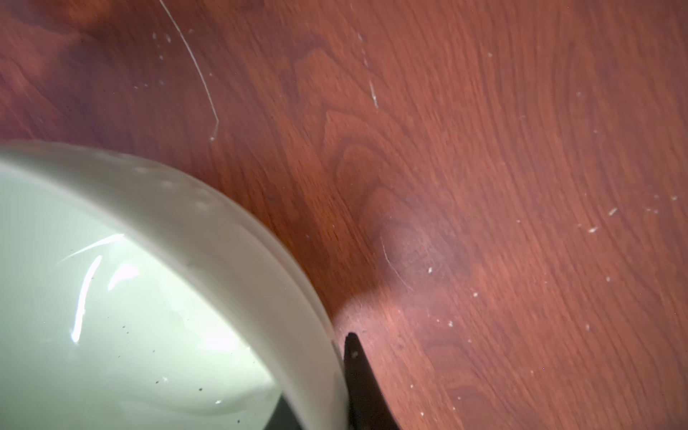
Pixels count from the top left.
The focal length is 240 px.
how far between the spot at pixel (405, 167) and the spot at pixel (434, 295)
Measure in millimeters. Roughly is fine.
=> 59 mm
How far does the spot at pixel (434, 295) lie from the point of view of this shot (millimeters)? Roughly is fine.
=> 113 mm
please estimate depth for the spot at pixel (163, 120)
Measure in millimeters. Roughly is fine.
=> 106 mm
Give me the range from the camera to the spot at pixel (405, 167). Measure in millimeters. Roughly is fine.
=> 102 mm
